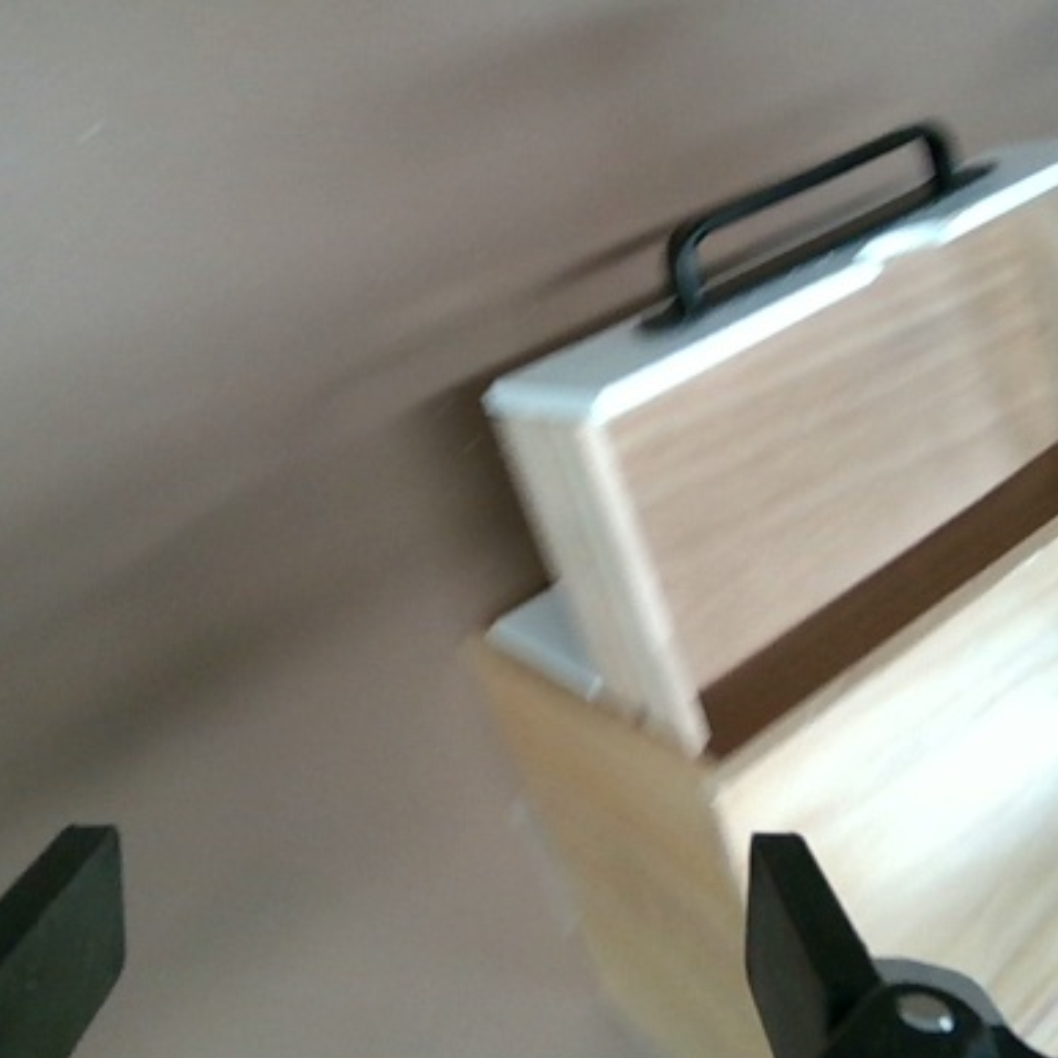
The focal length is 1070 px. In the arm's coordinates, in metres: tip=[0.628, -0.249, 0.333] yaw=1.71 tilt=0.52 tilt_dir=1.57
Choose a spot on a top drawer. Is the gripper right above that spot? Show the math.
Top drawer: at (722, 467)
Spot straight below the gripper: (94, 492)
Gap right in the image ≈ 0.267 m
Gap up in the image ≈ -0.001 m
Image right, in the arm's axes = (cos(yaw), sin(yaw)) = (cos(1.71), sin(1.71)) = (-0.139, 0.990)
Image up, in the arm's axes = (-sin(yaw), cos(yaw)) = (-0.990, -0.139)
Move = gap right * image right + gap up * image up = 0.267 * (-0.139, 0.990) + (-0.001) * (-0.990, -0.139) = (-0.036, 0.264) m
New position = tip + move = (0.628, -0.249) + (-0.036, 0.264) = (0.592, 0.015) m
Distance to move = sqrt((-0.036)^2 + 0.264^2) = 0.266 m
Lined up (within 0.02 m)? 0.266 >= 0.02, so no
